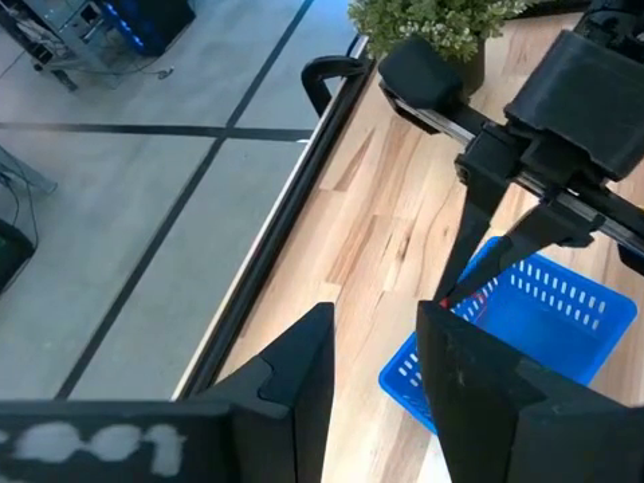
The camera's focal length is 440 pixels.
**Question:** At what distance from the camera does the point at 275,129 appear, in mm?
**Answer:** 2079

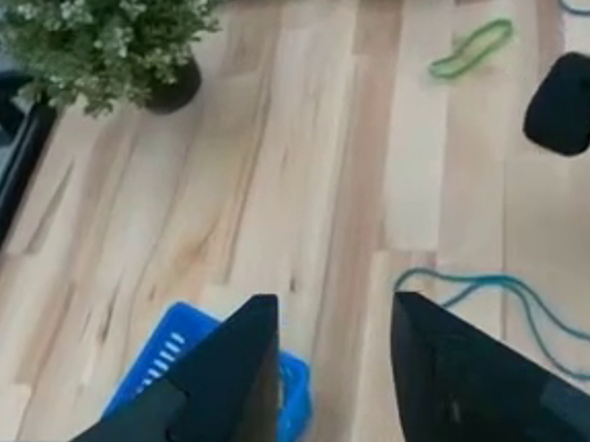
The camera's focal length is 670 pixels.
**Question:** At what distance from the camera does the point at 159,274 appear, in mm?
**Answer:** 539

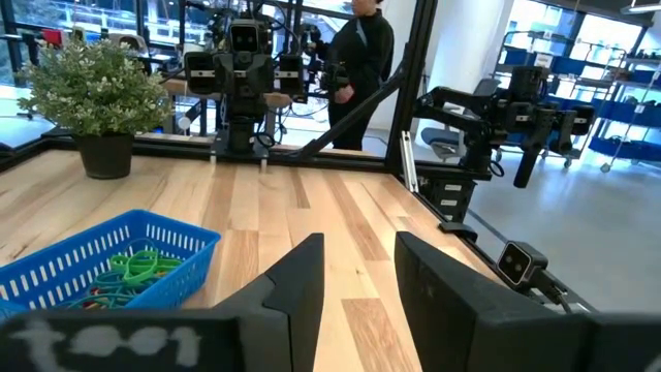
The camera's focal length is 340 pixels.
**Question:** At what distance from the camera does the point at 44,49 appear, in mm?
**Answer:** 464

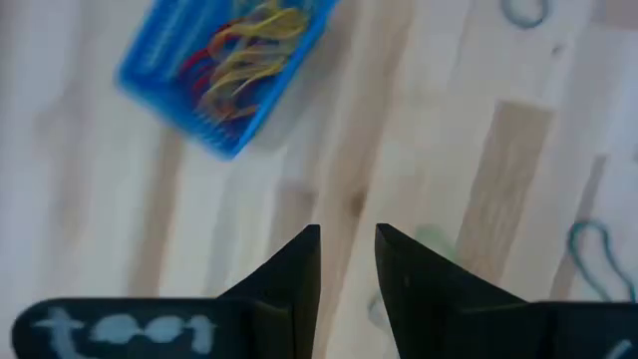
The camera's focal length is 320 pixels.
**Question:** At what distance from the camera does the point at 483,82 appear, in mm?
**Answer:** 271

